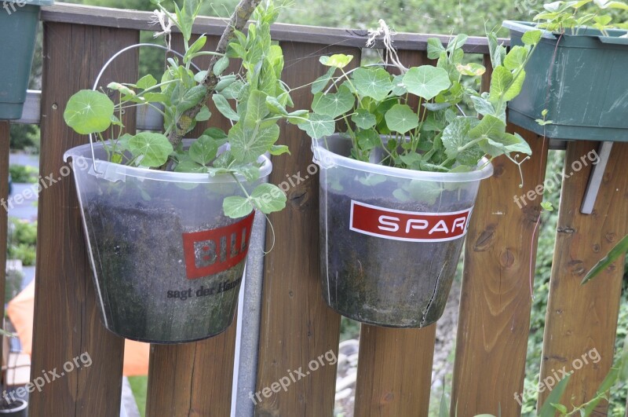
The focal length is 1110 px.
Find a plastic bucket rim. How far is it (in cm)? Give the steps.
Location: (159, 173)
Endpoints: (63, 159), (266, 177)
Size in pixels = sqrt((266 - 63)**2 + (177 - 159)**2) = 204 px
Physical size ~ 28.1 cm
Depth = focal length * physical size / size in pixels = 1110 * 28.1 / 204 = 152.9 cm
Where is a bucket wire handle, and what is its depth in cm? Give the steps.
Location: (110, 62)
Endpoints: (89, 145), (152, 43)
Size in pixels = sqrt((152 - 89)**2 + (145 - 43)**2) = 120 px
Physical size ~ 17.4 cm
Depth = focal length * physical size / size in pixels = 1110 * 17.4 / 120 = 160.9 cm
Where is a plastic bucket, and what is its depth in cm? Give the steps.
Location: (162, 247)
Endpoints: (97, 145), (217, 334)
Size in pixels = sqrt((217 - 97)**2 + (334 - 145)**2) = 224 px
Physical size ~ 31.7 cm
Depth = focal length * physical size / size in pixels = 1110 * 31.7 / 224 = 157.1 cm
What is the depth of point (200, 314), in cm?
162.4
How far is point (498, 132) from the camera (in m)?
1.570
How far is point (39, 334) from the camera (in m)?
1.770
